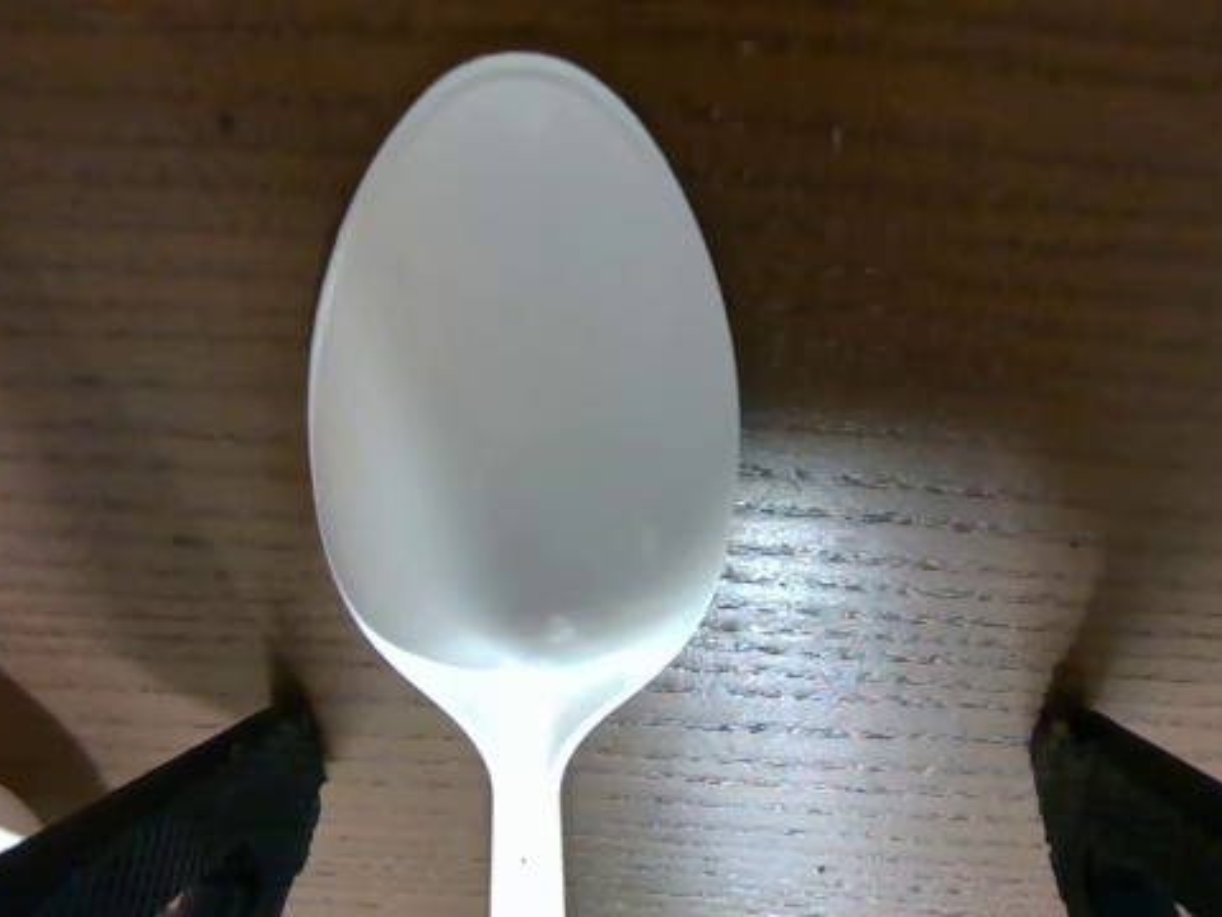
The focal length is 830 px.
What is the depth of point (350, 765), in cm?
9.7
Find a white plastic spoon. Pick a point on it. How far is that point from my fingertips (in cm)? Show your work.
Where the fingertips would meet: at (659, 752), depth ≈ 9.5 cm
White plastic spoon: at (525, 406), depth ≈ 6.8 cm
Forward = object depth − fingertip depth = 6.8 − 9.5 = -2.7 cm
Right of the fingertips ≈ -1.1 cm
Down from the fingertips ≈ -3.8 cm
Distance = √(forward² + right² + down²) = √((-2.7)² + (-1.1)² + (-3.8)²) = 4.8 cm
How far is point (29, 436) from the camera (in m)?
0.073
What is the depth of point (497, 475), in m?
0.071
